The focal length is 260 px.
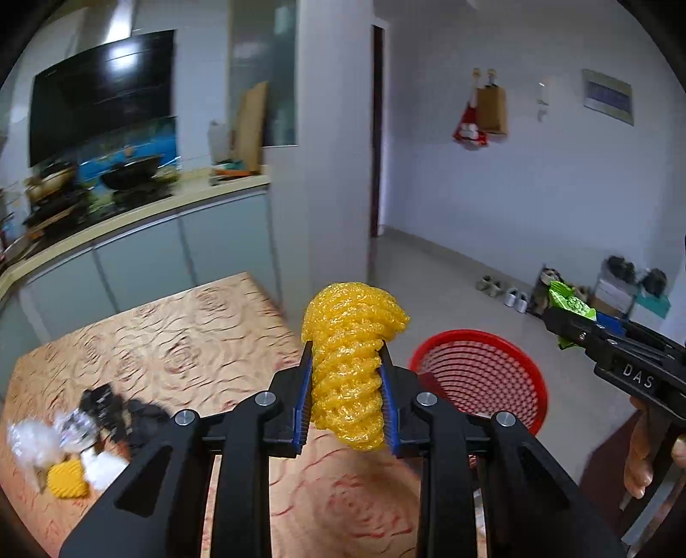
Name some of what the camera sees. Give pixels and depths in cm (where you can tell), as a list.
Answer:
- patterned table (171,343): 33.0 cm
- yellow foam net (350,356)

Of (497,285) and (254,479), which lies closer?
(254,479)

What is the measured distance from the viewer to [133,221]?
687 millimetres

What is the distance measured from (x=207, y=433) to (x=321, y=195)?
0.889m

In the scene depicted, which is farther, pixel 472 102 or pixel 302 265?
pixel 472 102

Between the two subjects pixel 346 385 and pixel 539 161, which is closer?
pixel 346 385

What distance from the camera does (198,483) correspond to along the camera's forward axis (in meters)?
0.050

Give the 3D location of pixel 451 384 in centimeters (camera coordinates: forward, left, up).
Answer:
(41.3, -19.0, -17.4)

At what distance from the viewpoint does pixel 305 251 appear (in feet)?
3.172

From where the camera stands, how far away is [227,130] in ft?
3.786

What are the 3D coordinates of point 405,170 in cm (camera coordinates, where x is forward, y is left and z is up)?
(205.9, -53.2, 97.5)

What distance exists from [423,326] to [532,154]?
1331 millimetres

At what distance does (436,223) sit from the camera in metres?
2.046

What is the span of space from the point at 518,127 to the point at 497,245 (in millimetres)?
879

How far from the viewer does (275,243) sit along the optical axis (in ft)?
3.677

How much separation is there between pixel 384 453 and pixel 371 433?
6.68 inches

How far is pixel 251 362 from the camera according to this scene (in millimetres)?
313

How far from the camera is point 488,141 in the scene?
141.7 centimetres
